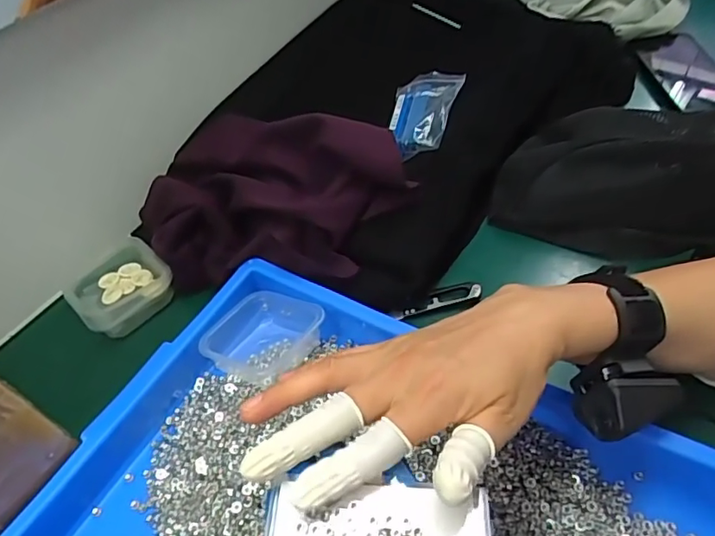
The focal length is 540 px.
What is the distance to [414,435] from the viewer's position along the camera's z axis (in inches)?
9.63

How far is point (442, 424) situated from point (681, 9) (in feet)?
2.362

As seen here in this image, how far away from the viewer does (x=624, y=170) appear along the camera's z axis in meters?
0.500

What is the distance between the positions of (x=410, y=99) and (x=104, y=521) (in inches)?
18.01

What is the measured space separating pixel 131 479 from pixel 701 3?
0.974 metres

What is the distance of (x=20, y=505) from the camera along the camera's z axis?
0.355 meters

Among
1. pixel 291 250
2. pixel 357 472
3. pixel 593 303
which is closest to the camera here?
pixel 357 472

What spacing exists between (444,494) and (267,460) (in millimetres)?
78

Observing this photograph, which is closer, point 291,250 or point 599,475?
point 599,475

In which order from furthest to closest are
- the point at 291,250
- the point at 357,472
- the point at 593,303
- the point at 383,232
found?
the point at 383,232 > the point at 291,250 > the point at 593,303 > the point at 357,472

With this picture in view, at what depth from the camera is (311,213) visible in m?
0.449

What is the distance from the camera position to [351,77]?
741 mm

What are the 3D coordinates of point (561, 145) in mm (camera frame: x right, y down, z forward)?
(184, -110, 490)

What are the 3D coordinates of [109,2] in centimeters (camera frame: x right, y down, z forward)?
(-24.8, -26.5, 54.2)

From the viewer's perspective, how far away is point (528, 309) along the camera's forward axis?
0.294 metres

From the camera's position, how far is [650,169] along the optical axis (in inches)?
19.49

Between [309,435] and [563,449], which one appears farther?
[563,449]

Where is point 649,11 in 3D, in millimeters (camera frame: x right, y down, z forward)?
(387, -339, 719)

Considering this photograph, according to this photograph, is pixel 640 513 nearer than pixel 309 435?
No

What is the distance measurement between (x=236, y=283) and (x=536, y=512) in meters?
0.284

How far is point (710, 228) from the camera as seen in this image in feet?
1.535

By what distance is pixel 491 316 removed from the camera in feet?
0.947

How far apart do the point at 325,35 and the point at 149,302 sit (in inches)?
15.33
